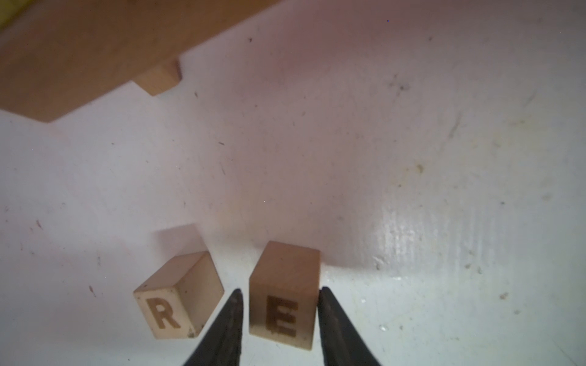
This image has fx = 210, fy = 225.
Across and up/down, how far is the small light-wood cube at pixel <283, 284> from where the TCP is pointing? Reply in plain English.
=> Go 0.001 m to the left and 0.013 m up.
